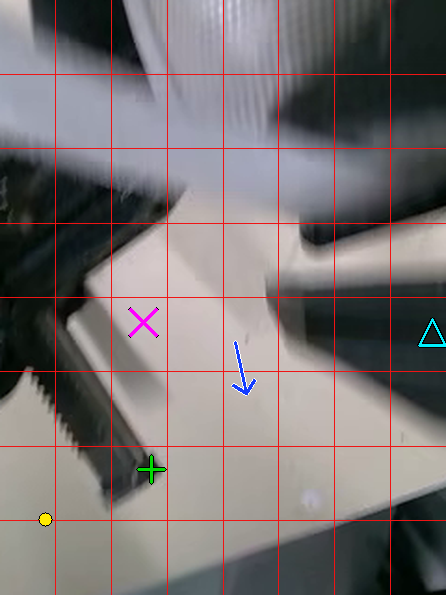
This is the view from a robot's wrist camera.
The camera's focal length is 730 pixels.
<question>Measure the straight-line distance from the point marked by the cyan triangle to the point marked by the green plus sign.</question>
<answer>11.5 cm</answer>
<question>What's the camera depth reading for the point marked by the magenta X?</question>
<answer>20.6 cm</answer>
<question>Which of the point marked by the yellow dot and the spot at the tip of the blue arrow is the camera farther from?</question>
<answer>The point marked by the yellow dot</answer>
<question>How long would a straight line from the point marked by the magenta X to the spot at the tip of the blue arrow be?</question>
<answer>3.5 cm</answer>
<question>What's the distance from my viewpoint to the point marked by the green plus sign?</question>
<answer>17.3 cm</answer>
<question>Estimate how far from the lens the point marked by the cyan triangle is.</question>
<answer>7.0 cm</answer>
